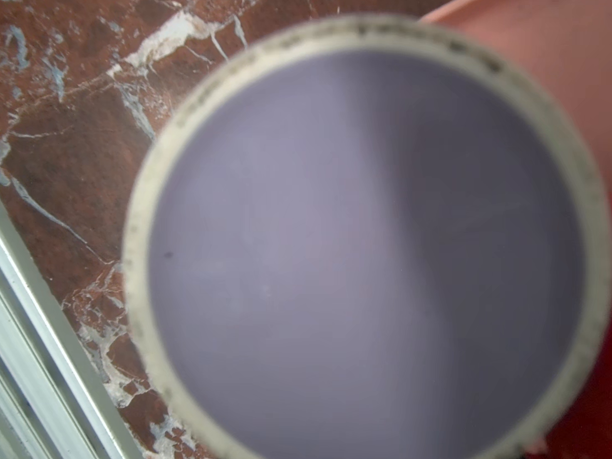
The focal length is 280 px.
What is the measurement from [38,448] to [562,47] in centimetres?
33.3

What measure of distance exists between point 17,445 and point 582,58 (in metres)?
0.344

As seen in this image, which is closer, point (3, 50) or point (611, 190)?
point (611, 190)

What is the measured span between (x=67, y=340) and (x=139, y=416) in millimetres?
57

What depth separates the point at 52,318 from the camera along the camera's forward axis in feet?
0.529

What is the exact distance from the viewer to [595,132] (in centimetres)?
10.7

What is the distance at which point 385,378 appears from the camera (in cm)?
4.7

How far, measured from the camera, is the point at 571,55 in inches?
4.04

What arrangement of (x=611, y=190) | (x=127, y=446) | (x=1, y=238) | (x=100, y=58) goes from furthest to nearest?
(x=127, y=446) → (x=1, y=238) → (x=100, y=58) → (x=611, y=190)

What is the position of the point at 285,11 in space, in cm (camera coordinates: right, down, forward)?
(-0.8, -8.4, 11.6)

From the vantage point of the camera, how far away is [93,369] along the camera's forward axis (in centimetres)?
16.5

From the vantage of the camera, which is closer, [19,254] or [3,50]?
[3,50]

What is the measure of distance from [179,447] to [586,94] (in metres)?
0.259

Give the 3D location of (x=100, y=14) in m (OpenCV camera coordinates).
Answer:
(-0.087, -0.086, 0.126)

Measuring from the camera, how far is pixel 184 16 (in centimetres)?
12.2

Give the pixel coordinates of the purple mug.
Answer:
(365, 246)

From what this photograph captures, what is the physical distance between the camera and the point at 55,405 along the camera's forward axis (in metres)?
0.172

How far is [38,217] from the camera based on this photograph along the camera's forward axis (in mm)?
150
